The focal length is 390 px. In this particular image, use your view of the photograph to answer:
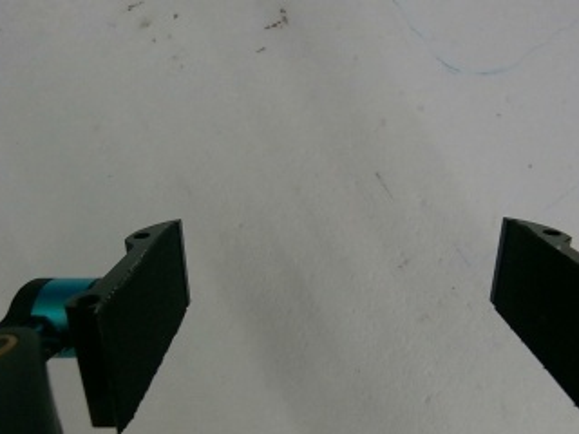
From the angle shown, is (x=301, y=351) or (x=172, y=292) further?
(x=301, y=351)

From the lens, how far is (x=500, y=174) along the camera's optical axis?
20.0cm

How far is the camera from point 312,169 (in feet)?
0.623

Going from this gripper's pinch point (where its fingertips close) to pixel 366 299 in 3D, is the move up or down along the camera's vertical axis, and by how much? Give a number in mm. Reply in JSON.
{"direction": "down", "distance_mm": 30}

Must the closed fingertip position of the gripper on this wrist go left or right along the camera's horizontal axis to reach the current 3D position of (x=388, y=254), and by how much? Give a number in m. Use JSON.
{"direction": "right", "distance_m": 0.037}

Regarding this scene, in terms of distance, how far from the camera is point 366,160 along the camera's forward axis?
0.634ft

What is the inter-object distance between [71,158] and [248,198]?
0.269ft

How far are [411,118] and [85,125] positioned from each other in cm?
15.7

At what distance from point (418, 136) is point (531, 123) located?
6.4 cm

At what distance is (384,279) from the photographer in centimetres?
18.7

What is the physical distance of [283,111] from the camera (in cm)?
19.2

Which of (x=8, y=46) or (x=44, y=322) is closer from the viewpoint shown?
(x=44, y=322)

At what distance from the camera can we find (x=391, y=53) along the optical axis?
0.201 metres

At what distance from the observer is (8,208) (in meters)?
0.174

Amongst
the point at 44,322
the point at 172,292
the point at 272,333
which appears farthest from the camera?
the point at 272,333

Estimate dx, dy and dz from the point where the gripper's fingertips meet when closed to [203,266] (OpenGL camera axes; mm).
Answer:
(-50, -14, -67)

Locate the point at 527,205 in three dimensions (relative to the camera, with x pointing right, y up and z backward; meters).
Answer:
(0.123, 0.006, -0.200)

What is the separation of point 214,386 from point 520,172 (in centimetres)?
18.4

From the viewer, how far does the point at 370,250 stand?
0.617 ft

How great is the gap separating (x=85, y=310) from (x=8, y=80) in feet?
0.564

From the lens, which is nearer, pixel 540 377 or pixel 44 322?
pixel 44 322

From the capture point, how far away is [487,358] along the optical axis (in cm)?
18.8

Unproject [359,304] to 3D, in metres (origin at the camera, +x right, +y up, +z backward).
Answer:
(0.033, -0.041, -0.185)

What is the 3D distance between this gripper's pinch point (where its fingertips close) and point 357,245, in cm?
7.9

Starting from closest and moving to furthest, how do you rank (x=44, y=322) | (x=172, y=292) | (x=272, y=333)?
(x=44, y=322) < (x=172, y=292) < (x=272, y=333)

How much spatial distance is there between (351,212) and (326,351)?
6.6 cm

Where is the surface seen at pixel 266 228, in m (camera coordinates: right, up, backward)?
(-0.010, -0.005, -0.184)
